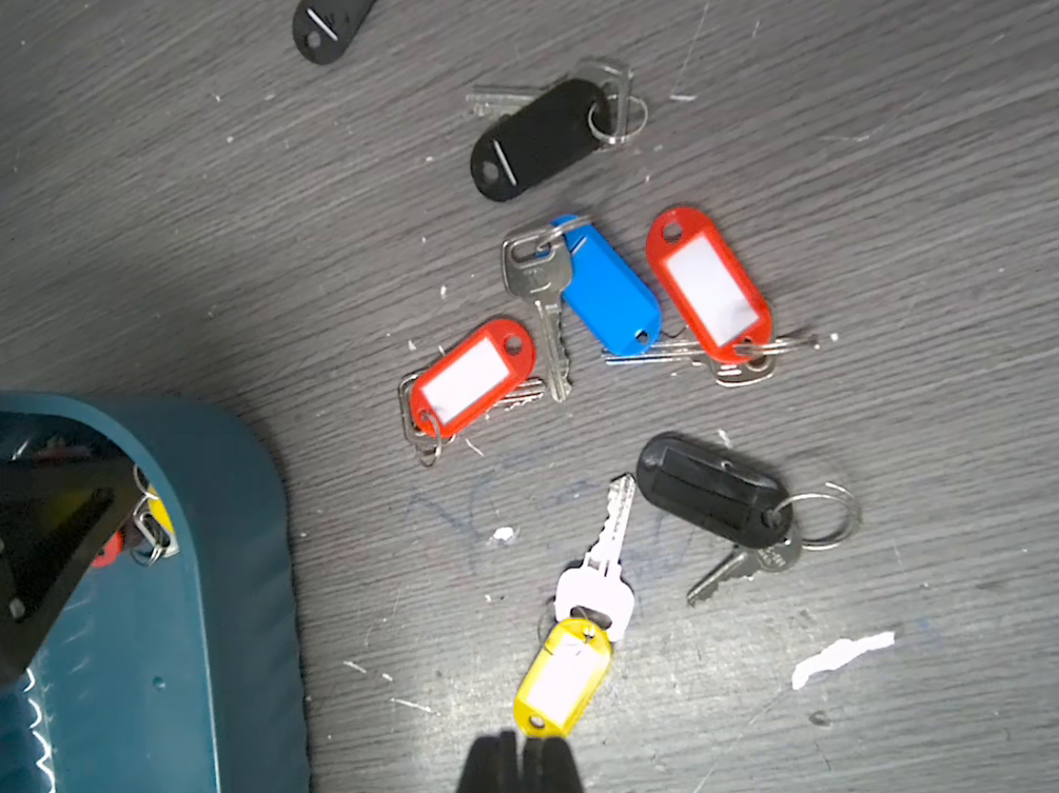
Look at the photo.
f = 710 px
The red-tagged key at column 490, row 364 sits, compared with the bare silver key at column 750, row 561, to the left in the photo.
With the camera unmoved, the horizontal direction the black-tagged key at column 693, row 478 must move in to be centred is left.
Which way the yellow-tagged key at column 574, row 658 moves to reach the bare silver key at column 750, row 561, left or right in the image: right.
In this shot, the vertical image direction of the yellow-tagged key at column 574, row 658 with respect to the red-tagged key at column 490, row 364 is down.
